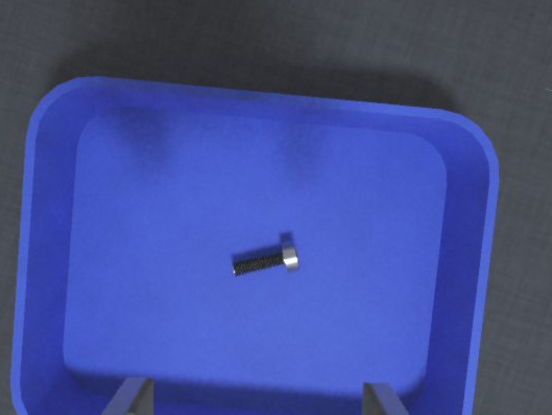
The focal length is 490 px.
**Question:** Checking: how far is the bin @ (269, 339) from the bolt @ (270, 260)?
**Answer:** Best guess: 2.1 in.

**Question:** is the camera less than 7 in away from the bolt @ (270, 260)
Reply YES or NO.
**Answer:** NO

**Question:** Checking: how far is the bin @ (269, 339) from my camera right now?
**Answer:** It's 12.0 in away.

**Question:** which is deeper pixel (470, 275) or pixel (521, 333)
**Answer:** The more distant is pixel (521, 333).

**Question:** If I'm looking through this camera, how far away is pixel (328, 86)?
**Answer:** The depth is 12.0 in.

